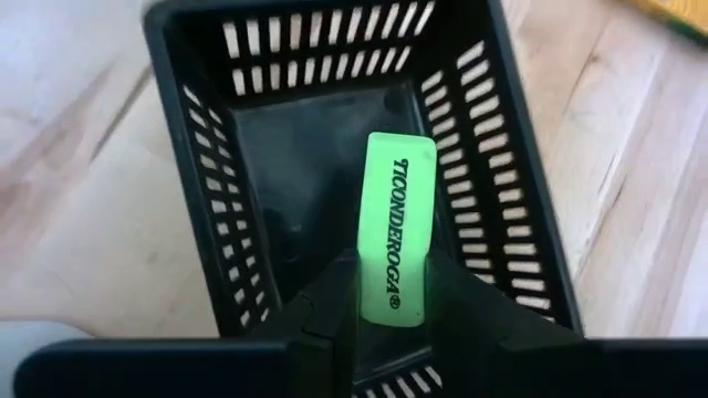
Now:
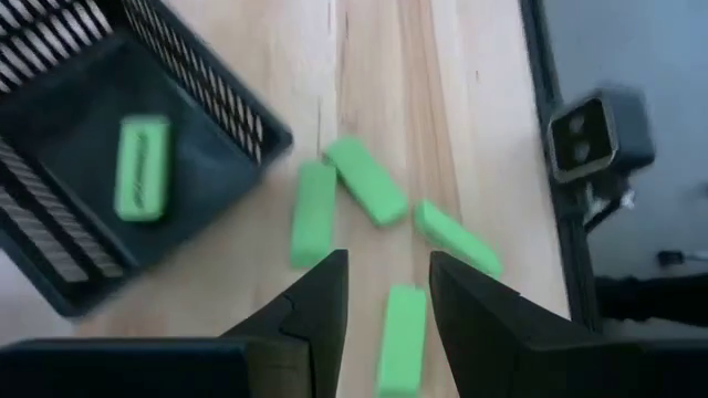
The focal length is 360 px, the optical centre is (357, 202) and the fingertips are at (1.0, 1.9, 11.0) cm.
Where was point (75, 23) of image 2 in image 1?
[376, 55]
